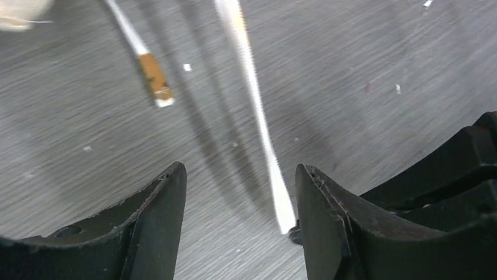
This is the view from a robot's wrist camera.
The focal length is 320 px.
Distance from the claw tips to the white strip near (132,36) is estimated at 12.0 centimetres.
